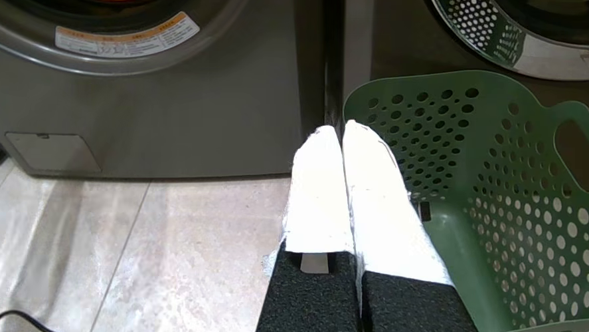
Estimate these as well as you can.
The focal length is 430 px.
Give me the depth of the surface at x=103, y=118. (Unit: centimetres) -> The camera is 83.1 cm from the surface at x=103, y=118.
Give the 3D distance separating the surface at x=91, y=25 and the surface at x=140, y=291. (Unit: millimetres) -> Approximately 479 mm.
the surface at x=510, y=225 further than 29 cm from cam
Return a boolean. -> true
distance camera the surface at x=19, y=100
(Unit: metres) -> About 0.811 m.
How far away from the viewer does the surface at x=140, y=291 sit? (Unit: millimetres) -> Roughly 811 mm from the viewpoint.
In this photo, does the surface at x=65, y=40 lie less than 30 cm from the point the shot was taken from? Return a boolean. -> false
